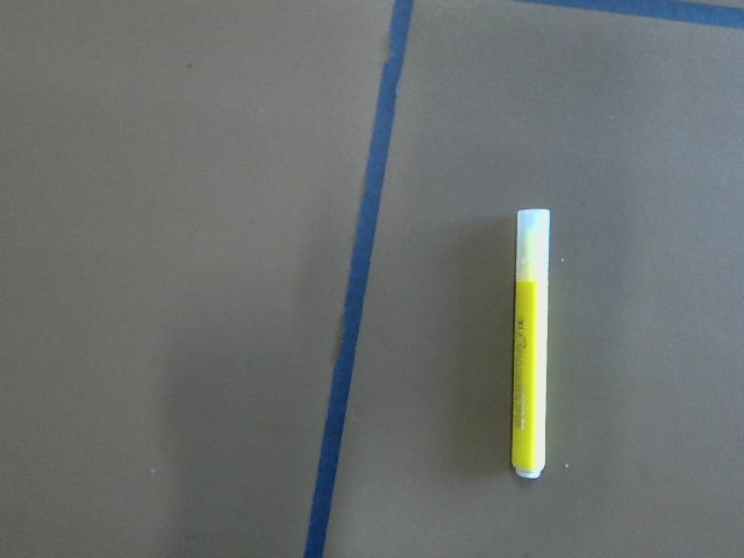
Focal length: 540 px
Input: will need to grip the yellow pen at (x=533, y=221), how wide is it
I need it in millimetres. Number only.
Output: 15
